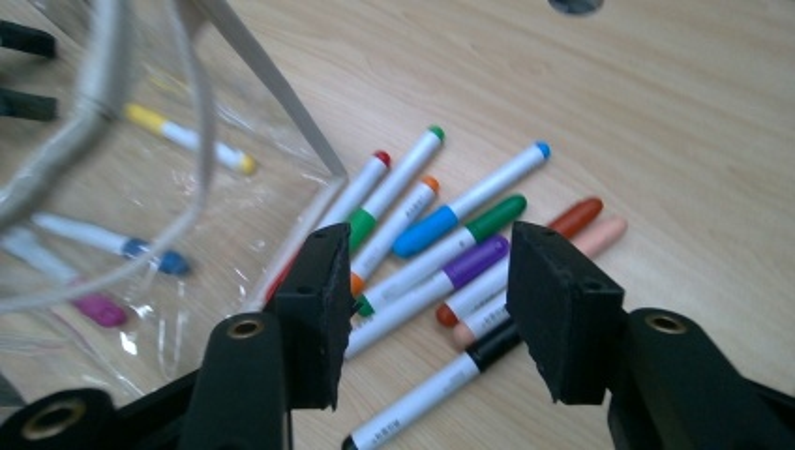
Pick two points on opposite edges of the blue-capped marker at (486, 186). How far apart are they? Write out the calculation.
Real span: about 13.3 cm
Endpoints: (396, 252), (545, 144)
Apparent span = sqrt((545 - 396)^2 + (252 - 144)^2) = 184 px
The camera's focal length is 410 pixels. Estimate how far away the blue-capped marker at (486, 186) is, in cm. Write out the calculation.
Depth = focal length * real span / apparent span = 410 * 13.3 / 184 = 29.6 cm
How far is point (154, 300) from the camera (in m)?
0.282
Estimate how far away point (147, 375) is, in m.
0.262
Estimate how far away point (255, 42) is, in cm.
18.6
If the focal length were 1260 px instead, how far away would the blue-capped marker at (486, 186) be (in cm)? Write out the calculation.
Depth = focal length * real span / apparent span = 1260 * 13.3 / 184 = 91.1 cm
